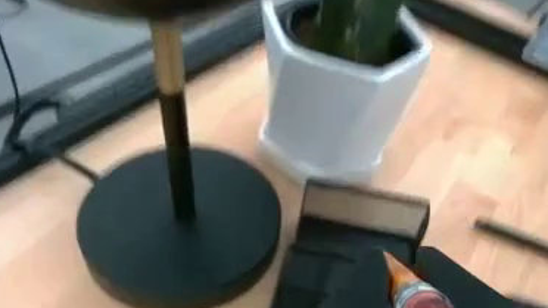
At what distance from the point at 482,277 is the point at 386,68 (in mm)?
199

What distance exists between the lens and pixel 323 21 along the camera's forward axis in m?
0.382

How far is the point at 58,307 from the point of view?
35.1cm

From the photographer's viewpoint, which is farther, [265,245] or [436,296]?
[265,245]

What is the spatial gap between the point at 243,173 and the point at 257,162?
0.168ft

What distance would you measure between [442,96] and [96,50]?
5.892 ft

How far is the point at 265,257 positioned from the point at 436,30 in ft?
1.624

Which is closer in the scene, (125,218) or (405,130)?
(125,218)

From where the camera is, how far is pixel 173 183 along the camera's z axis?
35.6cm

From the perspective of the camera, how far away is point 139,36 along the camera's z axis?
218.8 cm

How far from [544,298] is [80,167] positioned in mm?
407

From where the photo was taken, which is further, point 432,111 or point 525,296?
point 432,111

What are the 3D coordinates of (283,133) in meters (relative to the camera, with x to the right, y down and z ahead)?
(0.010, -0.018, 0.429)

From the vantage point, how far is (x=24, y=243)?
387 mm

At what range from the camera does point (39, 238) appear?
39.0cm

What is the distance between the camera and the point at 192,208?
0.375 metres

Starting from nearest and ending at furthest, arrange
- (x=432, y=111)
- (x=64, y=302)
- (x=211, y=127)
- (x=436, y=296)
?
(x=436, y=296) → (x=64, y=302) → (x=211, y=127) → (x=432, y=111)

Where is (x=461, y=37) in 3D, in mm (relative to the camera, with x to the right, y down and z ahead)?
(279, -174, 683)

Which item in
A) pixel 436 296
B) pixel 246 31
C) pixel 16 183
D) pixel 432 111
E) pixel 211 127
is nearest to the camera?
pixel 436 296

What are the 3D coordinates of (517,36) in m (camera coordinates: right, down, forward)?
(0.367, -0.179, 0.678)

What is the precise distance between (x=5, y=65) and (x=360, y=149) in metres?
1.876

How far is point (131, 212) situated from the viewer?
37.9 cm

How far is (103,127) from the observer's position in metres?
0.480
